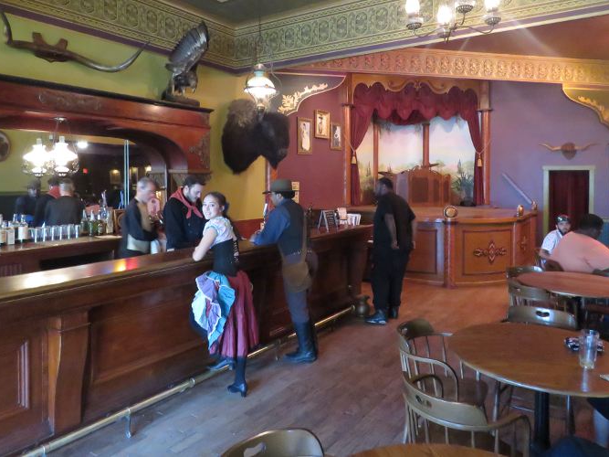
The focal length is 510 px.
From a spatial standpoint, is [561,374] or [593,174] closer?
[561,374]

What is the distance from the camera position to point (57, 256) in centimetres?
509

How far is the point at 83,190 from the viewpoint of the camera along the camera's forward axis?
587 cm

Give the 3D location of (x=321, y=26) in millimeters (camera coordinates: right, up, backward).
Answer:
(206, 2373, -5978)

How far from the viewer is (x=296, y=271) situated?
4240 millimetres

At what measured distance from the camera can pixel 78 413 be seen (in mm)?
3110

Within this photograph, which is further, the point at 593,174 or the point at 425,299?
the point at 593,174

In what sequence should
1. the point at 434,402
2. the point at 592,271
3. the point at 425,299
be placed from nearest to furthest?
the point at 434,402
the point at 592,271
the point at 425,299

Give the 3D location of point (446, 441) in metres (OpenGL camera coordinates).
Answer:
(0.62, -0.94, -2.22)

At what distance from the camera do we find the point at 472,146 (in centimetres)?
1143

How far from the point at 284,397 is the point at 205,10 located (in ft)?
15.3

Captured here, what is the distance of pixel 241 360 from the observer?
3.69m

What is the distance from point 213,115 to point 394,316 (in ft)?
11.2

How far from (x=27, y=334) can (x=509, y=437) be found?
2852 mm

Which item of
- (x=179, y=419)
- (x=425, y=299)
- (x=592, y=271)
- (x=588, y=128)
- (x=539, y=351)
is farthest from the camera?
(x=588, y=128)

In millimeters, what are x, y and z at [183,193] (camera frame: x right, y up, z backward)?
(-1057, 309, -4470)

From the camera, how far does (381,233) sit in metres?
5.60

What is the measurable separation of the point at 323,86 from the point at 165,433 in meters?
6.33

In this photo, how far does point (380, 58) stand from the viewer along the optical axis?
8208 mm

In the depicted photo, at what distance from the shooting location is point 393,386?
3953 millimetres

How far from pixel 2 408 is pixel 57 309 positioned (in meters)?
0.59

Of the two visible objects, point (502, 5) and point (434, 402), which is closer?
point (434, 402)

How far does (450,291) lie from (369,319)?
7.57 ft
